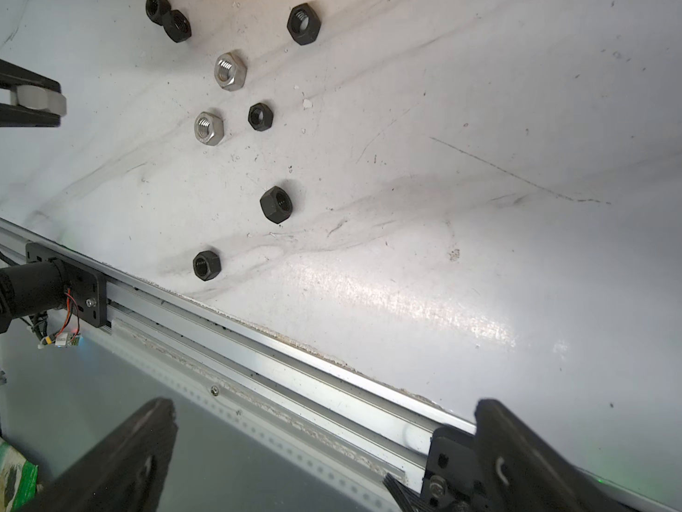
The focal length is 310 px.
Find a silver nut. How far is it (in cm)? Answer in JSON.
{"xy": [229, 72], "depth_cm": 25.9}
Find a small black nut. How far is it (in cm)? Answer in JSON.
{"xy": [260, 117], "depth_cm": 25.4}
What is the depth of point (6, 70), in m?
0.174
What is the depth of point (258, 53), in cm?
24.9
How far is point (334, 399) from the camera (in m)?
0.258
